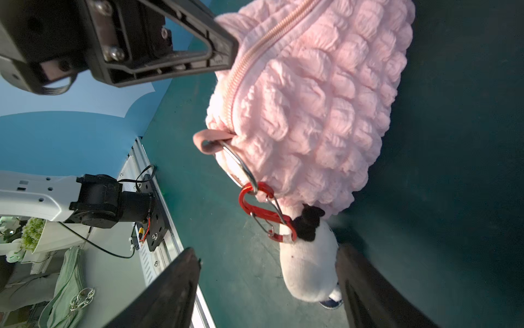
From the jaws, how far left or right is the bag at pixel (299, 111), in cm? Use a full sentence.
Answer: For the fingers to line up with the bag at pixel (299, 111), the hand should shift 2.3 cm right.
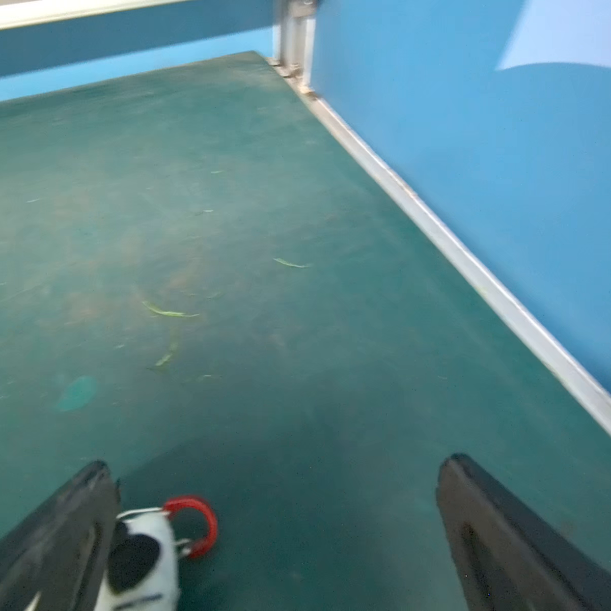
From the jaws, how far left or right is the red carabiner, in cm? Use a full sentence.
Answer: For the fingers to line up with the red carabiner, the hand should shift 4.1 cm left.
